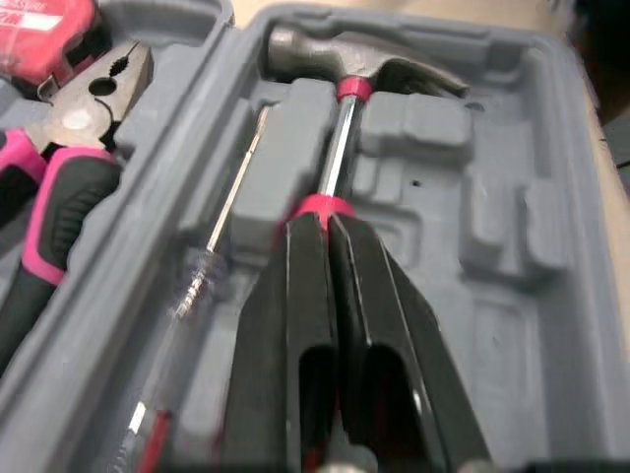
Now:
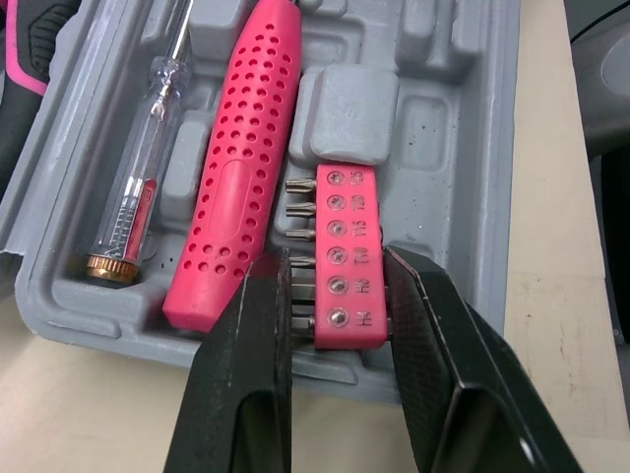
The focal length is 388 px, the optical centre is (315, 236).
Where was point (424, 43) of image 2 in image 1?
[494, 248]
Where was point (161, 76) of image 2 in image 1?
[193, 270]
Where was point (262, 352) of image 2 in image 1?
on the gripper
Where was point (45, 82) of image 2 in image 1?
[62, 271]
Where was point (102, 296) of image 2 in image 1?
out of view
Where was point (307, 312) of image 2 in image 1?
out of view
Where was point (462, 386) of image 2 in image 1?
on the gripper
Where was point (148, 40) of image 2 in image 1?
[185, 230]
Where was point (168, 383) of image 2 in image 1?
out of view
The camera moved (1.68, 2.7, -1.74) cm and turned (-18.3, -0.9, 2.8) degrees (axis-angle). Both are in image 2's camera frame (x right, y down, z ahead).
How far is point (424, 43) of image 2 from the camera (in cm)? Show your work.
Match in image 1: (494, 248)
Lens distortion: small
Corrected for the turn = (494, 248) rotated by (18.3, 0.9, -2.8) degrees = (507, 111)
Disparity in x = 507 − 424 = 83 px
Pixels from centre = 507 − 315 = 192 px
Depth = (focal length × move right − pixels from centre × move ahead) ÷ disparity = (388 × 1.68 − 192 × (-1.74)) ÷ 83 = (651.84 − (-334.08)) ÷ 83 = 985.92 ÷ 83 = 11.9 cm
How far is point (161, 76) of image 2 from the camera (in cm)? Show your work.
Match in image 1: (193, 270)
Lens distortion: small
Corrected for the turn = (193, 270) rotated by (18.3, 0.9, -2.8) degrees = (196, 151)
Disparity in y = 151 − 76 = 75 px
Pixels from centre = 151 − 236 = -85 px
Depth = (focal length × move down − pixels from centre × move ahead) ÷ disparity = (388 × 2.7 − (-85) × (-1.74)) ÷ 75 = (1047.6 − 147.9) ÷ 75 = 899.7 ÷ 75 = 12.0 cm
